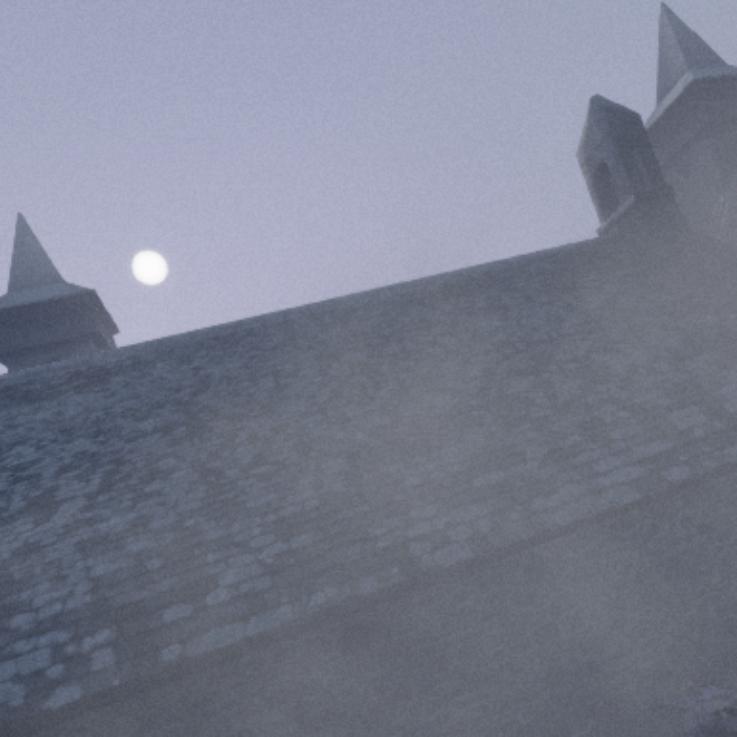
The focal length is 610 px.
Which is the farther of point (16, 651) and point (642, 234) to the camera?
point (642, 234)

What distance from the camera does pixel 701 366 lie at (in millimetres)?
11124

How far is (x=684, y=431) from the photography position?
9.52m

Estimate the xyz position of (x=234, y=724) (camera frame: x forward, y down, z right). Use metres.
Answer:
(6.94, 4.26, -1.59)

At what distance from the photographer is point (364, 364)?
1261cm

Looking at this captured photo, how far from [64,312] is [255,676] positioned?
21.9 m

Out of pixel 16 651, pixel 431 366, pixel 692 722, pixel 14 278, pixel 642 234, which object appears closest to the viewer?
pixel 692 722

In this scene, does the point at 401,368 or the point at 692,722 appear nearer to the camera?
the point at 692,722

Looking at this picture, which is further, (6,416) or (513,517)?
(6,416)

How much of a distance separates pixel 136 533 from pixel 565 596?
6215mm

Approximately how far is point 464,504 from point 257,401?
16.2 feet

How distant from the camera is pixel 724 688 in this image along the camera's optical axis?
24.1 ft

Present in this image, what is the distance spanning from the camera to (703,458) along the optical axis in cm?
889

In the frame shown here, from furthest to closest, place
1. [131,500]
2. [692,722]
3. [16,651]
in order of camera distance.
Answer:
[131,500] → [16,651] → [692,722]

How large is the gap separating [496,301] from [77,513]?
384 inches

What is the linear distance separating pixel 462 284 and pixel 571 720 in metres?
10.7

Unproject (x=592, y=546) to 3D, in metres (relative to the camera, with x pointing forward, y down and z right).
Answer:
(8.22, 2.54, 3.20)

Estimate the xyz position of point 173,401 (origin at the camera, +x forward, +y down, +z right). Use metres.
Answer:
(12.37, 0.72, -3.77)

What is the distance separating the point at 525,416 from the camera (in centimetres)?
1038

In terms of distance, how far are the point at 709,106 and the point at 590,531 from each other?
22130 mm

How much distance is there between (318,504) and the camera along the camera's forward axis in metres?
9.04

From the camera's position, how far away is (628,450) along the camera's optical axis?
30.4 ft

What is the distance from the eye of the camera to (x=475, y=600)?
25.5 feet
